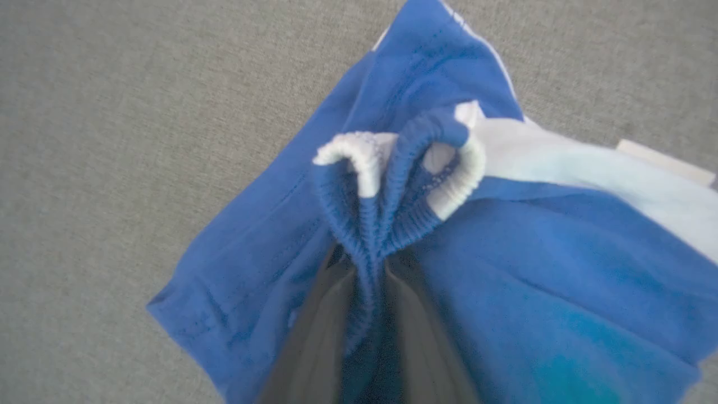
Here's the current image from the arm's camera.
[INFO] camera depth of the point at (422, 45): 9.6 cm
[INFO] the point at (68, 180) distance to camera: 12.5 cm
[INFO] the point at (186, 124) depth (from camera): 12.0 cm
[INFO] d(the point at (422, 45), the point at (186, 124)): 10.3 cm
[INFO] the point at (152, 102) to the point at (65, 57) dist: 5.9 cm
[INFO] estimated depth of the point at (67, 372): 12.5 cm
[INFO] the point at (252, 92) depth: 11.8 cm
